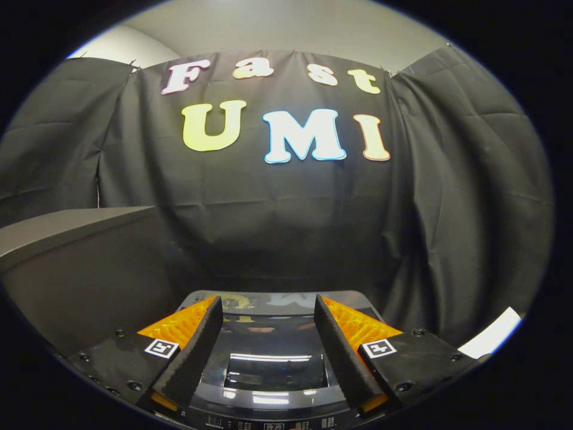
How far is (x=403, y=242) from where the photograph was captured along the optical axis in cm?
86.4

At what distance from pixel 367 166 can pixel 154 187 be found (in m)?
1.025

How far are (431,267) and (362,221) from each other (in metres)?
0.412

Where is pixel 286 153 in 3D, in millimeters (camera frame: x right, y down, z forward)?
(1, -307, 818)

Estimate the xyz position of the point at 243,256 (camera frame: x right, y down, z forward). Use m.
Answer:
(-0.190, 0.209, 0.827)

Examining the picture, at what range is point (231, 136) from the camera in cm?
81.9

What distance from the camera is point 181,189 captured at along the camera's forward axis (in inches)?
31.15

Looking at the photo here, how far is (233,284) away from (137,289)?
67.5cm

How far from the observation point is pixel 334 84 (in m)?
0.849

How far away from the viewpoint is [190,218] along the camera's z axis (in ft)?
2.617

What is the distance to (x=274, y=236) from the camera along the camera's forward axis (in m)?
0.825

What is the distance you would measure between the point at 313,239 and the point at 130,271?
28.42 inches

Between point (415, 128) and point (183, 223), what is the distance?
51.35 inches

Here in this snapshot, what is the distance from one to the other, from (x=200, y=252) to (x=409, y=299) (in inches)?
42.12

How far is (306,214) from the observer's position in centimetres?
82.7

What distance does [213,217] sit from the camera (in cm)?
80.9

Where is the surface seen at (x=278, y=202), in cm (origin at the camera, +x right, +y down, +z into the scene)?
(-3.3, -6.2, 82.1)

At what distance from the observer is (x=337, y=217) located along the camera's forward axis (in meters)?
0.847
